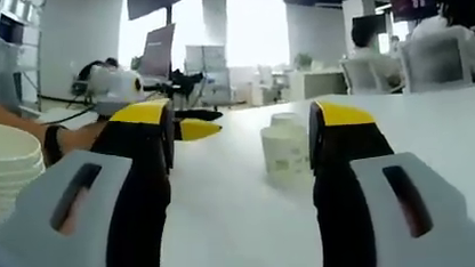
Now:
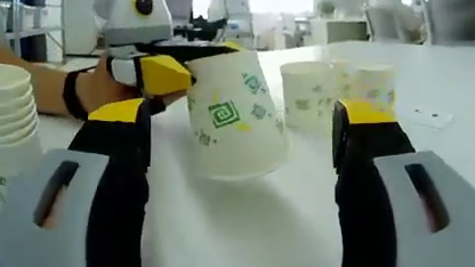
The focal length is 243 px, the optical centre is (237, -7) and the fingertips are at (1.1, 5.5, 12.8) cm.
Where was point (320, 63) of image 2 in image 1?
[298, 127]
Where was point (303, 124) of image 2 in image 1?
[282, 182]
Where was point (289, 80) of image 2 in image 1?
[269, 143]
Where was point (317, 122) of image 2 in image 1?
[296, 179]
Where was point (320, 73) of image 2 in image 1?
[298, 137]
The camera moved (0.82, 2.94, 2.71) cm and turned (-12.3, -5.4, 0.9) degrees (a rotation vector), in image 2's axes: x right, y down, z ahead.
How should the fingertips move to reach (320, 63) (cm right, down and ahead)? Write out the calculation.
In image 1: (298, 127)
Lens distortion: too large to triangulate
Estimated depth ≈ 31.6 cm
Right of the camera ≈ 11.5 cm
Down from the camera ≈ 9.8 cm
From the fingertips = (right, down, depth) - fingertips = (11.5, 9.8, 31.6) - (1.1, 5.5, 12.8) = (10.4, 4.3, 18.8) cm
Between the fingers? no
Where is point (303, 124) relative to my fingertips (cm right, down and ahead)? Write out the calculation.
In image 1: (282, 182)
Lens distortion: too large to triangulate
Estimated depth ≈ 26.8 cm
Right of the camera ≈ 8.3 cm
Down from the camera ≈ 16.7 cm
From the fingertips = (right, down, depth) - fingertips = (8.3, 16.7, 26.8) - (1.1, 5.5, 12.8) = (7.2, 11.2, 14.0) cm
Between the fingers? no
